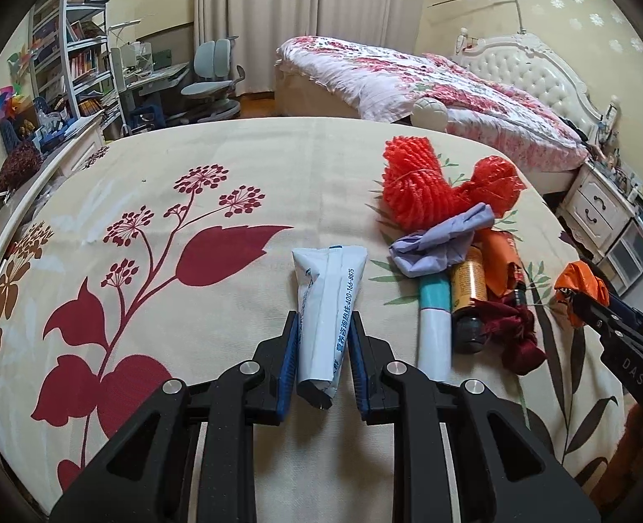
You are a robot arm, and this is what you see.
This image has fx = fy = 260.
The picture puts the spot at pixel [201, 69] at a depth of 1662 mm.
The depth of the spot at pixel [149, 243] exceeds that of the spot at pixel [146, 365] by 58 mm.
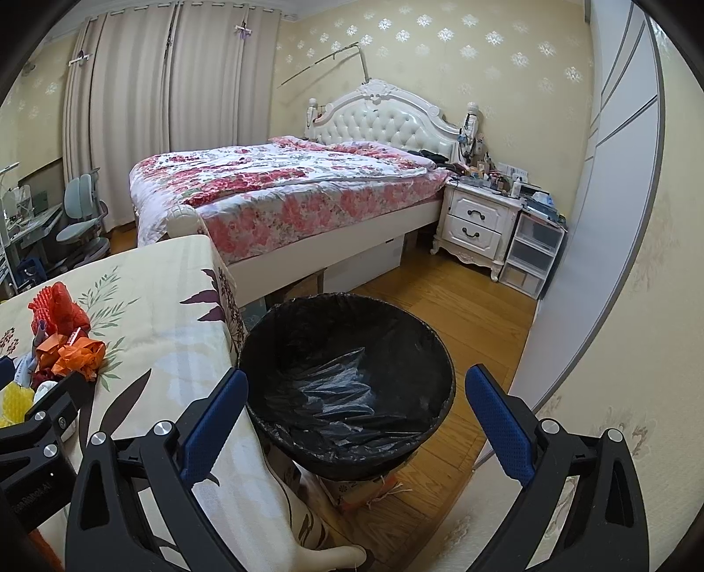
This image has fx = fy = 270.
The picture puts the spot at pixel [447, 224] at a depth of 1770 mm.
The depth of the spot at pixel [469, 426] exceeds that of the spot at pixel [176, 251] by 446 mm.
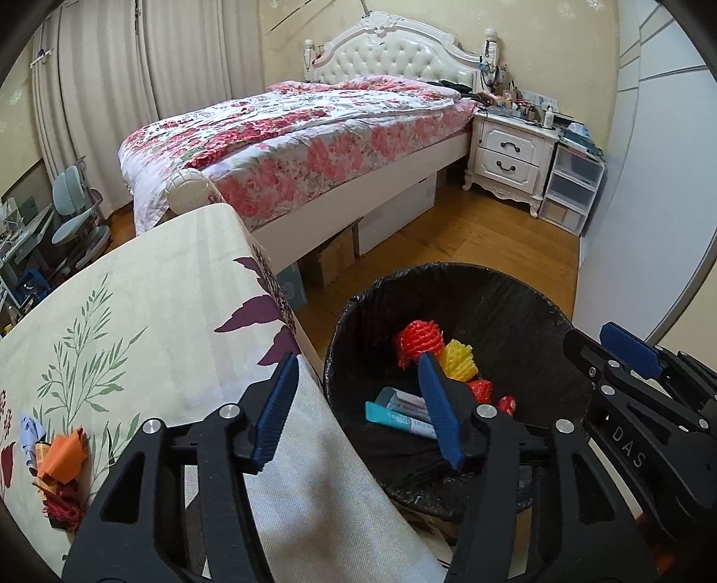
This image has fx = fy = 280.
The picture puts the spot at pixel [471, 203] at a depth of 1584 mm.
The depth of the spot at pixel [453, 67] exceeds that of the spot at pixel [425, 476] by 1273 mm.
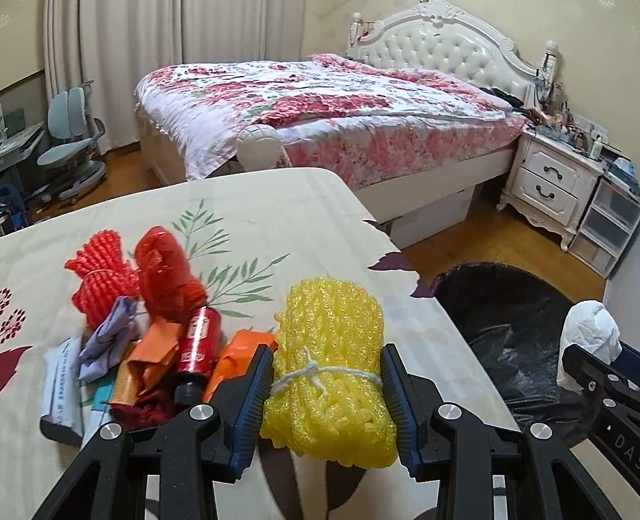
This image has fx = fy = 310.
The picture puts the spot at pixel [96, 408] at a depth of 142 mm.
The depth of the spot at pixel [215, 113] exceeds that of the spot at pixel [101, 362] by 532 mm.
